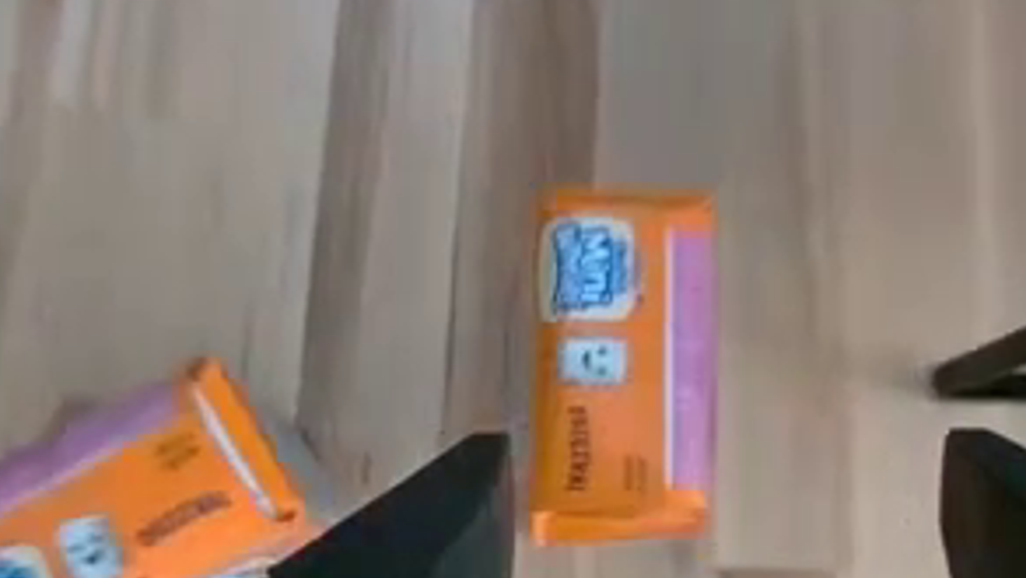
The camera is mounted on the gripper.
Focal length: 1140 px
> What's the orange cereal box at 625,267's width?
roughly 3.8cm
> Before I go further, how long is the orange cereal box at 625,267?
roughly 7.3cm
